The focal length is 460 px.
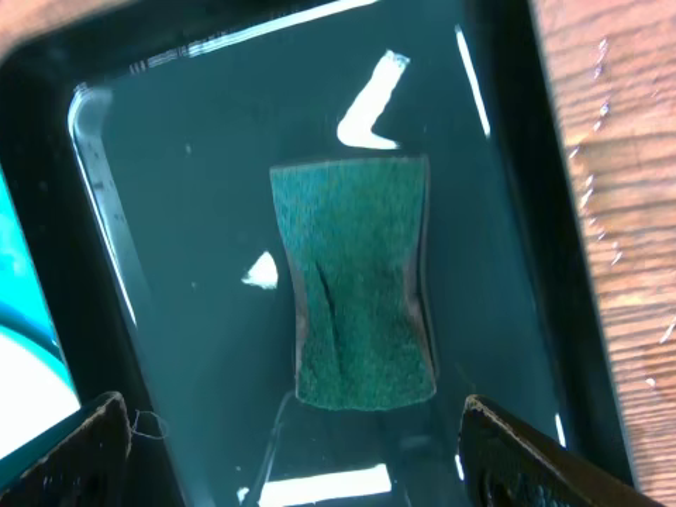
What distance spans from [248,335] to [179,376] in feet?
0.125

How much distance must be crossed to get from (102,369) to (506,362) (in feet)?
0.543

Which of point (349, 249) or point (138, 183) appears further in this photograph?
point (138, 183)

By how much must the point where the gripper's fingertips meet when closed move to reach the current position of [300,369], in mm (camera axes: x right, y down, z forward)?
(-5, 10, 82)

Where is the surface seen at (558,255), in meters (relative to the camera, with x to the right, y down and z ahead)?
(0.075, 0.001, 0.164)

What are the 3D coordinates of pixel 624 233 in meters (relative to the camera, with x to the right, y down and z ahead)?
(0.111, -0.008, 0.189)

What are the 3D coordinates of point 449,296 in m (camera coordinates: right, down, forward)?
(0.045, 0.017, 0.191)

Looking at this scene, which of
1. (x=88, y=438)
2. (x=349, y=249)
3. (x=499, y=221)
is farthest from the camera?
(x=499, y=221)

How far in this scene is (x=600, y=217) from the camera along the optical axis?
0.620 feet

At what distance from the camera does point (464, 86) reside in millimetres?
180

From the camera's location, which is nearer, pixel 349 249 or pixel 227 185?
pixel 349 249

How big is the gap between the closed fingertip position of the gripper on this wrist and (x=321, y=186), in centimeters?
8.9

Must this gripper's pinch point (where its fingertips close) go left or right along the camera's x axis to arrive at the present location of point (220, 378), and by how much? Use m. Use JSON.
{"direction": "left", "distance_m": 0.043}

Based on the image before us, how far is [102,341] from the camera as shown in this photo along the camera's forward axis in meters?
0.181

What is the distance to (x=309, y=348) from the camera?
0.173 metres

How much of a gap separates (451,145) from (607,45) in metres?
0.067

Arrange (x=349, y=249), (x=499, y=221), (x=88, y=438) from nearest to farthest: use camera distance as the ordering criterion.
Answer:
(x=88, y=438) < (x=349, y=249) < (x=499, y=221)

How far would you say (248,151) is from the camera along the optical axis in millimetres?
186

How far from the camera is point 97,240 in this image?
7.50 inches

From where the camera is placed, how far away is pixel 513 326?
191 mm

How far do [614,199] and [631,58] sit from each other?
2.06 inches

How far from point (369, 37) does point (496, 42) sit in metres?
0.047

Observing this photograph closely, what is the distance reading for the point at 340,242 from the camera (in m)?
0.165

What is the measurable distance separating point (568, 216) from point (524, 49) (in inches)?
2.15

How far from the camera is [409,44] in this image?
0.587ft

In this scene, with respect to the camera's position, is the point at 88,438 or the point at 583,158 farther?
the point at 583,158

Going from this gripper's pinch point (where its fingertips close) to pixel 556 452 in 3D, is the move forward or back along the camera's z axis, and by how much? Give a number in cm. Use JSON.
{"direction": "back", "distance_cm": 2.3}
